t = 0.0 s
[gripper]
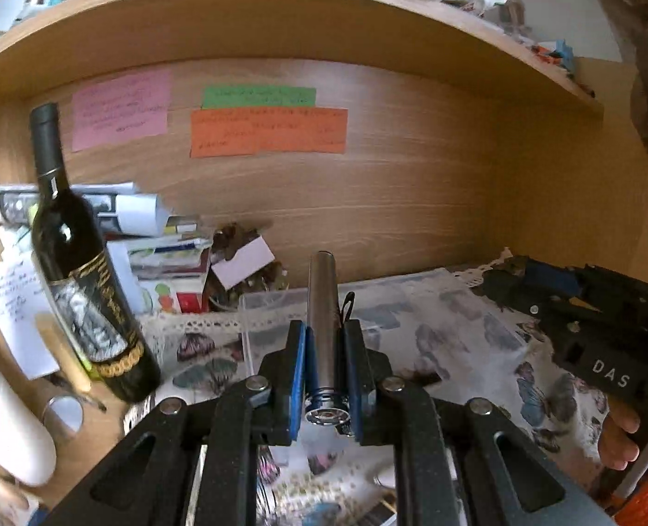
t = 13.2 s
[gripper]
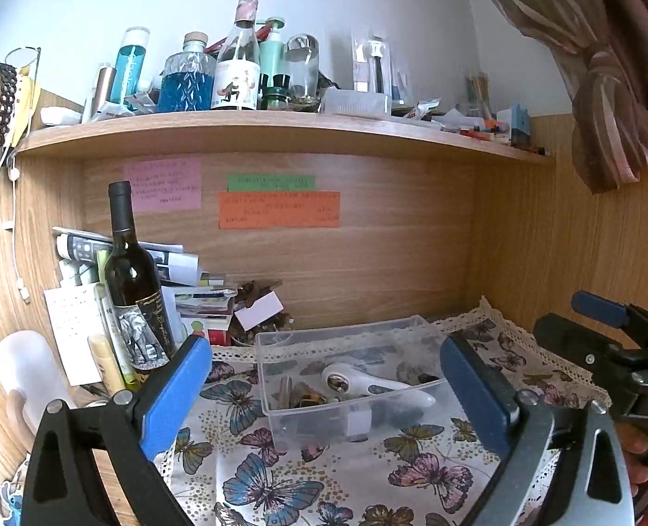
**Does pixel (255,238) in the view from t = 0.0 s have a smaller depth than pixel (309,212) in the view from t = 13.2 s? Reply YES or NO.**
YES

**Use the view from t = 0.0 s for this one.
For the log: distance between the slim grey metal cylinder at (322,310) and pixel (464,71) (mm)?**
about 325 mm

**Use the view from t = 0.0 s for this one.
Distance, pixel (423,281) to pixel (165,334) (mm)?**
about 373 mm

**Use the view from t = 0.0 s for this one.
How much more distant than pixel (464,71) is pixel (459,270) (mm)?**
about 210 mm

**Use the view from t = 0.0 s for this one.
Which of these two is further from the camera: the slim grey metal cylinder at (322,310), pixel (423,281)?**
pixel (423,281)

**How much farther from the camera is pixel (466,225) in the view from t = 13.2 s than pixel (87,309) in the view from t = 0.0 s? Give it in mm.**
402 mm

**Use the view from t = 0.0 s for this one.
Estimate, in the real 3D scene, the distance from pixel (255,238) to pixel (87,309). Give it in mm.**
about 202 mm

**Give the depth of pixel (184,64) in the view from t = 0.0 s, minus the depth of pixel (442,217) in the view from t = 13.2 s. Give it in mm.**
-301 mm

